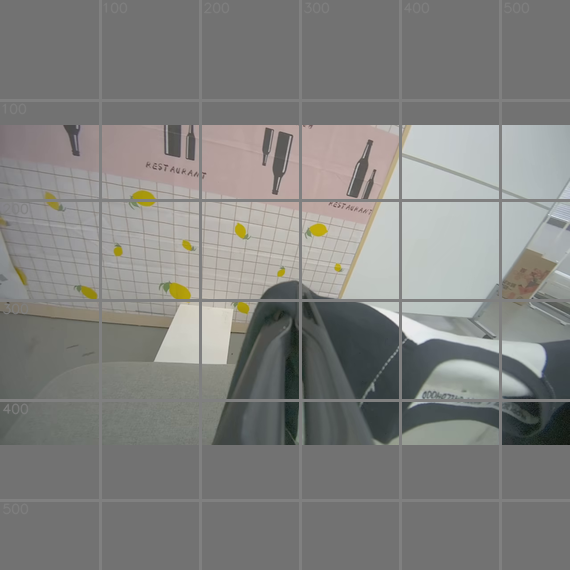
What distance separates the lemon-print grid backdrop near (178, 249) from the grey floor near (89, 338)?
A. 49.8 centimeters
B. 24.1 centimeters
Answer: A. 49.8 centimeters
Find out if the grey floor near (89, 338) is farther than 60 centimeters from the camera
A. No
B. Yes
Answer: B. Yes
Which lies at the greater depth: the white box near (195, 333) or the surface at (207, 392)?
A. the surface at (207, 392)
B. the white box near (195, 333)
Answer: B. the white box near (195, 333)
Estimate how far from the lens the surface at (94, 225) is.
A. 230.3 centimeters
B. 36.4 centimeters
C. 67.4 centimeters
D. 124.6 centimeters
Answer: C. 67.4 centimeters
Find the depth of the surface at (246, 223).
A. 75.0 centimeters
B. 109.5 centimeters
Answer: A. 75.0 centimeters
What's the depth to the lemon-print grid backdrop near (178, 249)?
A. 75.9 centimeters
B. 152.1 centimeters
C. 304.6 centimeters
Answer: A. 75.9 centimeters
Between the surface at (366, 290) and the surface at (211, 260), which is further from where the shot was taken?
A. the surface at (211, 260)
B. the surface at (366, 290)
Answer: B. the surface at (366, 290)
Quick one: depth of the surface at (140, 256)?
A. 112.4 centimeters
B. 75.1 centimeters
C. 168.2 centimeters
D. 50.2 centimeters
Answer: B. 75.1 centimeters
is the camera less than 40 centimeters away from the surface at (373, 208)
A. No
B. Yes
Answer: A. No
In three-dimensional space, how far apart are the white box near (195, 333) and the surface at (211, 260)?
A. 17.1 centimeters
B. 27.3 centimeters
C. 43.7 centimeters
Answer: B. 27.3 centimeters
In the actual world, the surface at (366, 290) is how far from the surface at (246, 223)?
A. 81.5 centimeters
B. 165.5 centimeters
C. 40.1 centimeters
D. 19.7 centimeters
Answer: A. 81.5 centimeters
